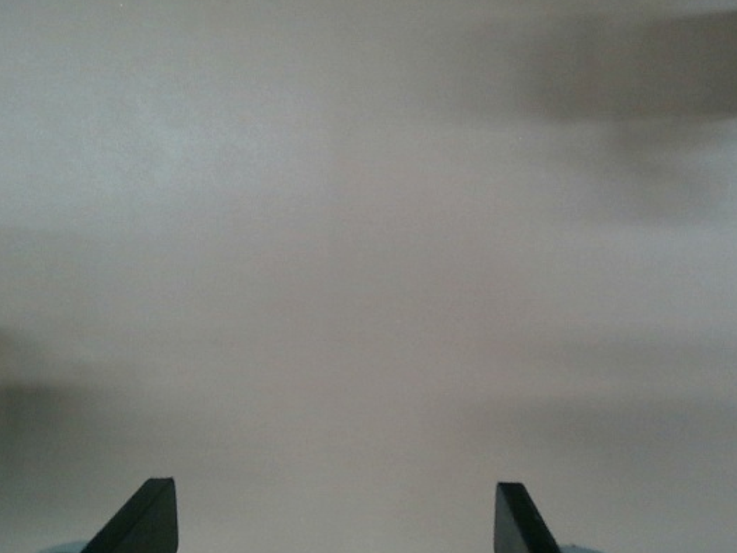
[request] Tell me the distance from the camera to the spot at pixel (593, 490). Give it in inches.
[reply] 22.8
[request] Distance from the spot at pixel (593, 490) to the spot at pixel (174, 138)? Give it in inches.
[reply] 22.9
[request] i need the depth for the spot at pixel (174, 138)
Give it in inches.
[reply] 22.1
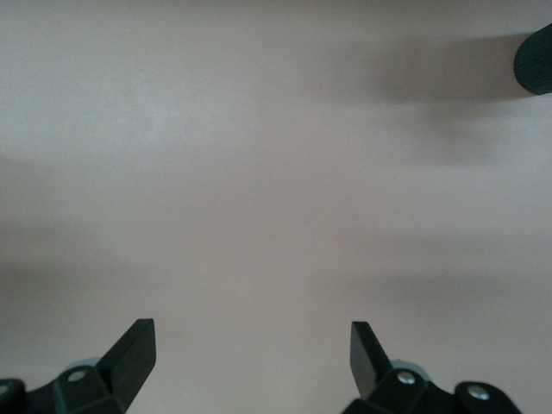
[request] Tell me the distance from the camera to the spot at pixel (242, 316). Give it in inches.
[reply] 23.8
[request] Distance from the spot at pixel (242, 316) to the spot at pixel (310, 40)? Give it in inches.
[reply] 19.1
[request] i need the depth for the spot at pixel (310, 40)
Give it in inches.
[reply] 20.8
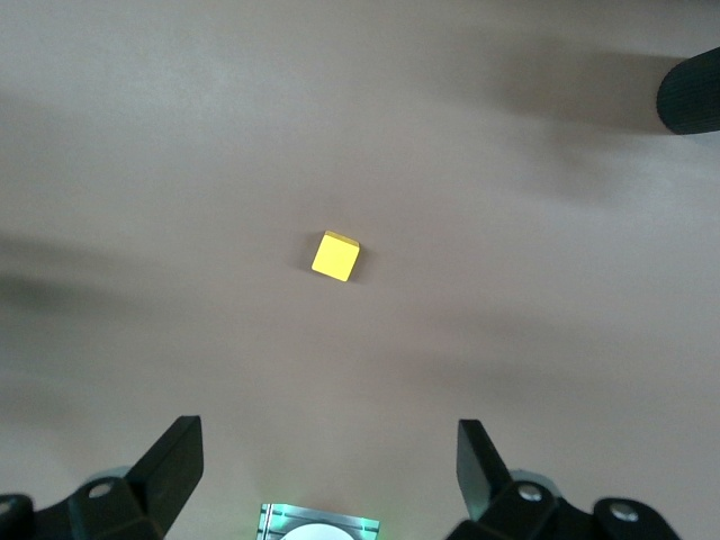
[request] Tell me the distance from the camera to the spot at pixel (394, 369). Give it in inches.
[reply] 25.9
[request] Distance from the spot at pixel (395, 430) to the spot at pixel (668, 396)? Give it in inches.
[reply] 16.9
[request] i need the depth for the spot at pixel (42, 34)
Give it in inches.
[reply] 21.9
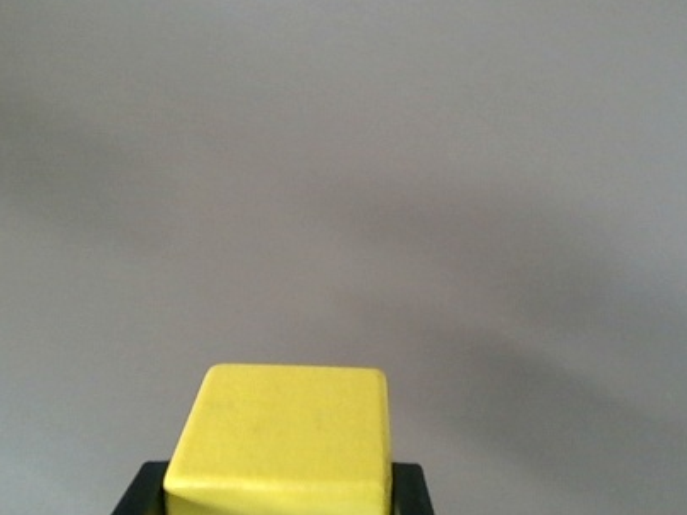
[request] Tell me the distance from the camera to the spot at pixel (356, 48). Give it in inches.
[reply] 14.1
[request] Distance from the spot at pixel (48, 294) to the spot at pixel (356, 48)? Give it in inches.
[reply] 10.0
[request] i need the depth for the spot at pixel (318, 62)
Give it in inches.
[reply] 14.3
